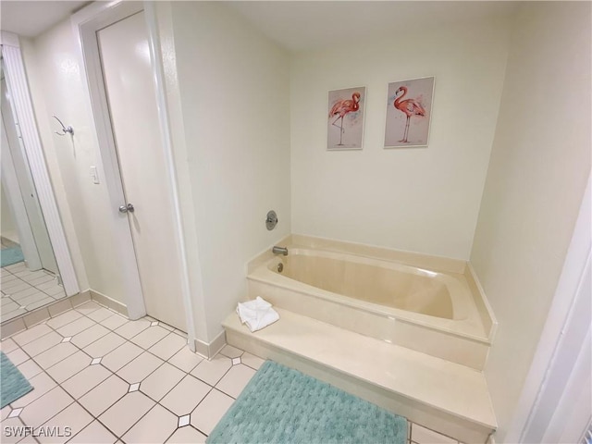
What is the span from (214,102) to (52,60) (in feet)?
4.21

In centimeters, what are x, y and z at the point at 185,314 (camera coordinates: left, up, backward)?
(75, -63, -161)

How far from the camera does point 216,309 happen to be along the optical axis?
5.10ft

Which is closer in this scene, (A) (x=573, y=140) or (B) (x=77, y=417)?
(A) (x=573, y=140)

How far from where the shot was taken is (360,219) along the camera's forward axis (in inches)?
81.0

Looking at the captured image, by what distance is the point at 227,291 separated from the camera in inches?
63.6

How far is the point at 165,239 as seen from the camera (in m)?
1.59

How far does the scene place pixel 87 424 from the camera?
3.79 feet

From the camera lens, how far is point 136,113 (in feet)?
4.66

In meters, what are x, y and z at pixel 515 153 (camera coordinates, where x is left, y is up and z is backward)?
(-1.08, 0.34, -1.16)

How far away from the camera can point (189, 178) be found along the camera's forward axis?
1.25 meters

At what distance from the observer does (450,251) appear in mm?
1804

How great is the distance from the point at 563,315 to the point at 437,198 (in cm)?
118

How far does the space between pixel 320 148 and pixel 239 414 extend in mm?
1887

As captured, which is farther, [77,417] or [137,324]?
[137,324]

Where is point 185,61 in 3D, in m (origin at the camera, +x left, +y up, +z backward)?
(0.54, 0.78, -1.15)

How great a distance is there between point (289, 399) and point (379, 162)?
66.6 inches

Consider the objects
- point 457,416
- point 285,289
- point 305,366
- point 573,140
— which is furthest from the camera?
point 285,289

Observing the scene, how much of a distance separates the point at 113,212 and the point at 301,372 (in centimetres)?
162

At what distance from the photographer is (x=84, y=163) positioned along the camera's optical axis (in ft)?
5.49

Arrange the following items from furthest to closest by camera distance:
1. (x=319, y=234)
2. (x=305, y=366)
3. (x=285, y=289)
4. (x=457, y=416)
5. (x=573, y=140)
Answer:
1. (x=319, y=234)
2. (x=285, y=289)
3. (x=305, y=366)
4. (x=457, y=416)
5. (x=573, y=140)

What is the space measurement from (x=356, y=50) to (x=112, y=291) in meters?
2.70

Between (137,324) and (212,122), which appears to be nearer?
(212,122)
